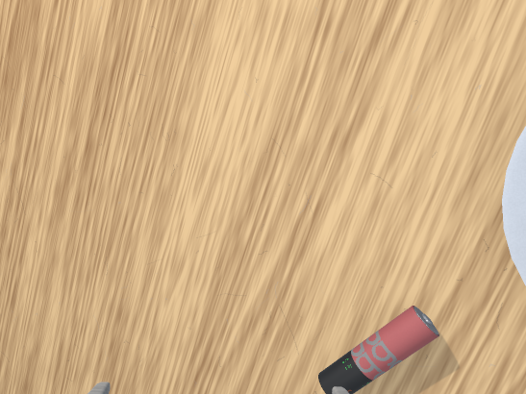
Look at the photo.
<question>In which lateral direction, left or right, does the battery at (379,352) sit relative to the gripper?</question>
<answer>Right, no doubt.</answer>
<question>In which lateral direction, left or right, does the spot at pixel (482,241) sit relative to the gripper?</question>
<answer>Right, no doubt.</answer>
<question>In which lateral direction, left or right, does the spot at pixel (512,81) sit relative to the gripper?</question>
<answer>Right, no doubt.</answer>
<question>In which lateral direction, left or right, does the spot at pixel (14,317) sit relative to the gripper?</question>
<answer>Left, no doubt.</answer>
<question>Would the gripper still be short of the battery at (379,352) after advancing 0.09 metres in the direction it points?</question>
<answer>no</answer>
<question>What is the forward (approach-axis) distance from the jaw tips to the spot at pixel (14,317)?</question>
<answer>17.4 centimetres along the approach axis.</answer>
